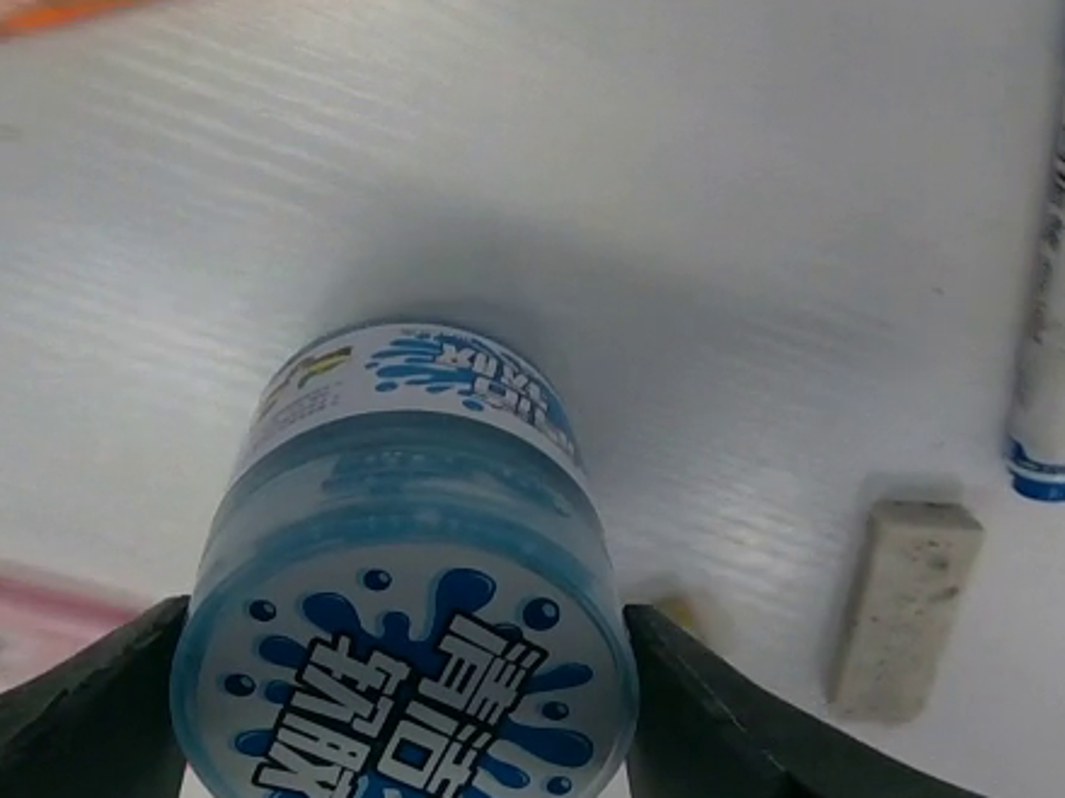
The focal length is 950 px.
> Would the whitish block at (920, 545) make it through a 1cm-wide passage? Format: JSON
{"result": false}
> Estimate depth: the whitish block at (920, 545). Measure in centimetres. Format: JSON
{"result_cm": 19.8}
